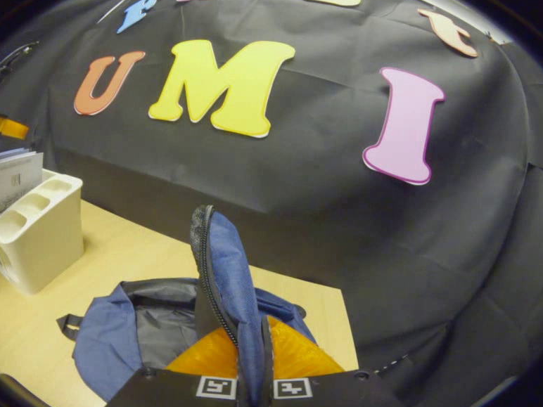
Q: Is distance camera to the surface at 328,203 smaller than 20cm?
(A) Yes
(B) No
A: B
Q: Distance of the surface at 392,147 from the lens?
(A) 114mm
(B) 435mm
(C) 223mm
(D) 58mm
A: B
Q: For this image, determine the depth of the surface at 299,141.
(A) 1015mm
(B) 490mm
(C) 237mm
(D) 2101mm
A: B
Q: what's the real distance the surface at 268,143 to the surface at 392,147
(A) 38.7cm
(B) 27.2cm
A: B
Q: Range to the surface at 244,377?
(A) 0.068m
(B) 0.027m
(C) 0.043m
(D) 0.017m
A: A
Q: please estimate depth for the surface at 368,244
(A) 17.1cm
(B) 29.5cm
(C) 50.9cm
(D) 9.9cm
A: C
